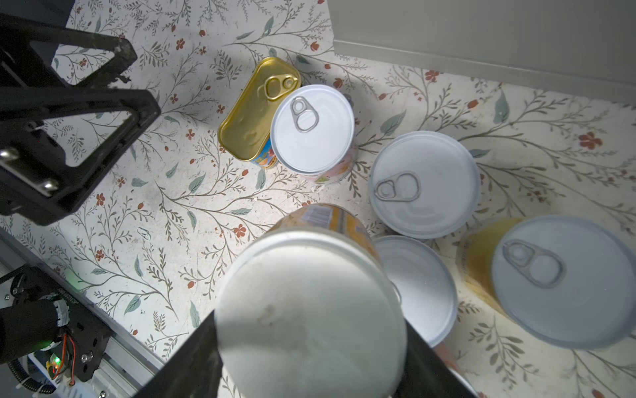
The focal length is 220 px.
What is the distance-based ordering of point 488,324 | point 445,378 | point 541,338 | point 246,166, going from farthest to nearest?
point 246,166, point 488,324, point 541,338, point 445,378

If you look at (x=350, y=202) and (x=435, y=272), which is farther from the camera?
(x=350, y=202)

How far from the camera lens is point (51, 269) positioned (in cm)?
35.1

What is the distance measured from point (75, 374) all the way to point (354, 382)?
1.444ft

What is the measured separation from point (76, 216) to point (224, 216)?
269mm

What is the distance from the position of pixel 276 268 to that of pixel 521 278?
16.7 centimetres

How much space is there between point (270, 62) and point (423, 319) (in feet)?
0.81

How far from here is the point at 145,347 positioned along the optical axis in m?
0.29

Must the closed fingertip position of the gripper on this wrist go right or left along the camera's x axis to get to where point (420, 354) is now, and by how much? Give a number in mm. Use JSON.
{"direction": "right", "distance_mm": 35}

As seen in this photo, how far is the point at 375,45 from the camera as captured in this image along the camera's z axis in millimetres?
227

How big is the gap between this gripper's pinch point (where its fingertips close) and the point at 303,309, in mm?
30

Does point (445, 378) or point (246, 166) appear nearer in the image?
point (445, 378)

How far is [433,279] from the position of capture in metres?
0.16

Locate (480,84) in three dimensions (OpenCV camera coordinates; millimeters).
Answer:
(169, -99, 216)

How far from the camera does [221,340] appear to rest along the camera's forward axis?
7.6 centimetres

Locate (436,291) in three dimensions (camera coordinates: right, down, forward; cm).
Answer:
(9.1, 6.4, 15.5)

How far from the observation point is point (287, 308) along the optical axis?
0.07m

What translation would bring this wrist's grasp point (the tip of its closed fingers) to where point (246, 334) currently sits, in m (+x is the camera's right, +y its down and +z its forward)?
(-0.018, -0.007, -0.021)

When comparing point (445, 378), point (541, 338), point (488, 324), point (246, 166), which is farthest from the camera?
point (246, 166)

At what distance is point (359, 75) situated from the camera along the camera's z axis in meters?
0.25

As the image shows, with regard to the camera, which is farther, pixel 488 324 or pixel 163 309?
pixel 163 309

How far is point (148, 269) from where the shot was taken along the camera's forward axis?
0.30 meters

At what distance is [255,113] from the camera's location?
22.7 cm

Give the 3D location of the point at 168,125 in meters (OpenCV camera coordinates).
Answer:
(-0.196, -0.091, 0.319)

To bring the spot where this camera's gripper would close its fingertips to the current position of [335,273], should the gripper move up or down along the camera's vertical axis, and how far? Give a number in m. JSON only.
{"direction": "up", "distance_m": 0.028}

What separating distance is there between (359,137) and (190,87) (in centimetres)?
24.6

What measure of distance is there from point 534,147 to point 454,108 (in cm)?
7.3
